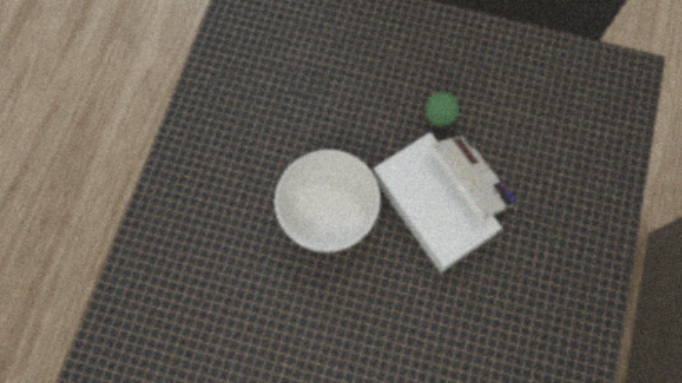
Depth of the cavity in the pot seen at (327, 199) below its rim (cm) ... 4.2
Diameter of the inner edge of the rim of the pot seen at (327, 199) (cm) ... 10.9
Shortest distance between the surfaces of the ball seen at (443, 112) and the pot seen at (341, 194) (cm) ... 10.2
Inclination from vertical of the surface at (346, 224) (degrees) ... 89
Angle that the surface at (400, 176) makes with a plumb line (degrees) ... 90
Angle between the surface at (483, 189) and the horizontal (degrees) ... 43
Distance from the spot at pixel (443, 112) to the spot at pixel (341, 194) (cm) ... 15.1
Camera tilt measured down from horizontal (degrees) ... 73
